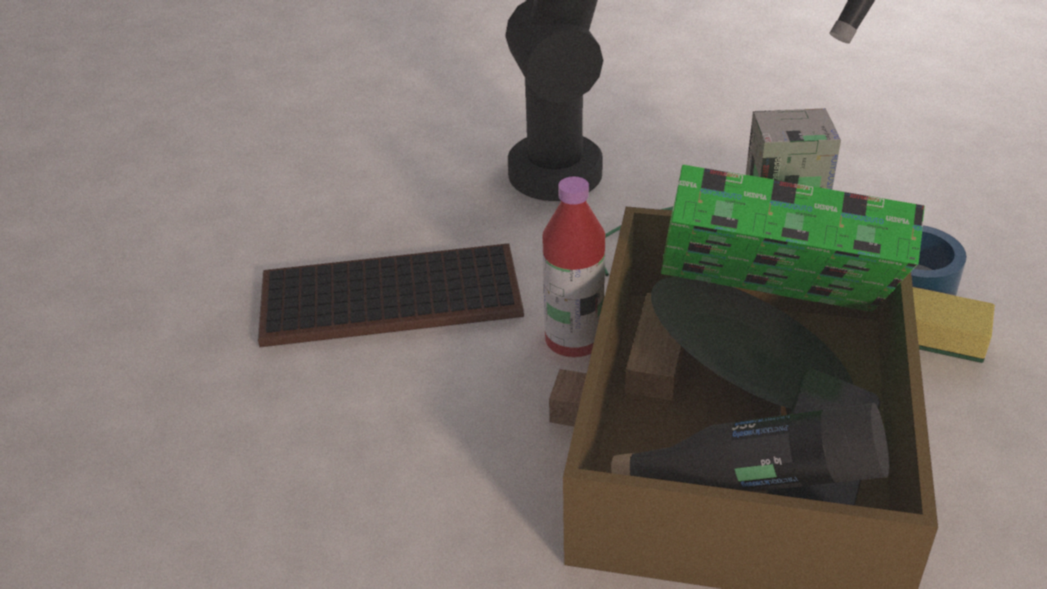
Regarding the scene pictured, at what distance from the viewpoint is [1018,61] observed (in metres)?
1.689

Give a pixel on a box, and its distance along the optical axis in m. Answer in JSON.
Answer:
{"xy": [790, 238], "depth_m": 0.994}

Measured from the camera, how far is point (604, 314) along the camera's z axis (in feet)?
3.514

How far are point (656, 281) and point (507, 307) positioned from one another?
0.174 m

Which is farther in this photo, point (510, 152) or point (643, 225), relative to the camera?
point (510, 152)

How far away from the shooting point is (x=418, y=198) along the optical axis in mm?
1452

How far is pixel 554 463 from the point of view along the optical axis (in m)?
1.083

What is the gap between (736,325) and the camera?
1150 mm

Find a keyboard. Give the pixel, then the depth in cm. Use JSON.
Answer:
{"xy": [388, 294], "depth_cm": 126.9}

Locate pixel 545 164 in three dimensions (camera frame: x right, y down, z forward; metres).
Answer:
(0.029, -0.171, 1.429)

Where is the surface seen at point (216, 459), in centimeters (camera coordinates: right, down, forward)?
(-31.0, 16.6, 110.2)

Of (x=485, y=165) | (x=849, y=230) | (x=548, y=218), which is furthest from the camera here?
(x=485, y=165)

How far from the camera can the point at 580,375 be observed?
1.130 m

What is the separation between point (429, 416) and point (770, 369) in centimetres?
35.3

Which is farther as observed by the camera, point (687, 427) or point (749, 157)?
point (749, 157)

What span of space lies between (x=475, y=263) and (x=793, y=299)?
1.228 ft

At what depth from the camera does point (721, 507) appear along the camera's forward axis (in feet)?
2.939

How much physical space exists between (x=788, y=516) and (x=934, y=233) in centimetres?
53.3

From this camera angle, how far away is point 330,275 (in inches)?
51.24
